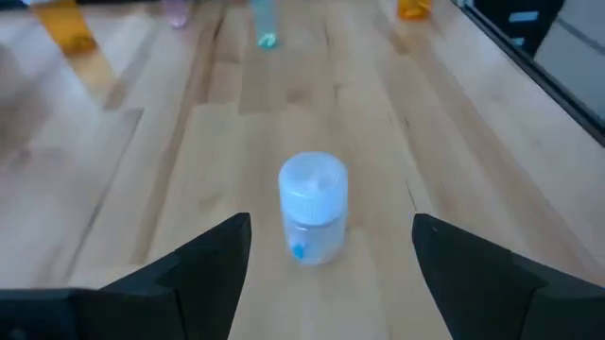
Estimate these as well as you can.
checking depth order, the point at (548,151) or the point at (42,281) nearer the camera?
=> the point at (42,281)
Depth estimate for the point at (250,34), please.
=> about 37.0 cm
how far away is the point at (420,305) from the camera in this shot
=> about 15.9 cm
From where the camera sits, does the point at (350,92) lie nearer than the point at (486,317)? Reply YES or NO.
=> NO
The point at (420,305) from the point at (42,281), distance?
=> about 21.3 cm
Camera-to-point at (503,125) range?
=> about 24.5 cm
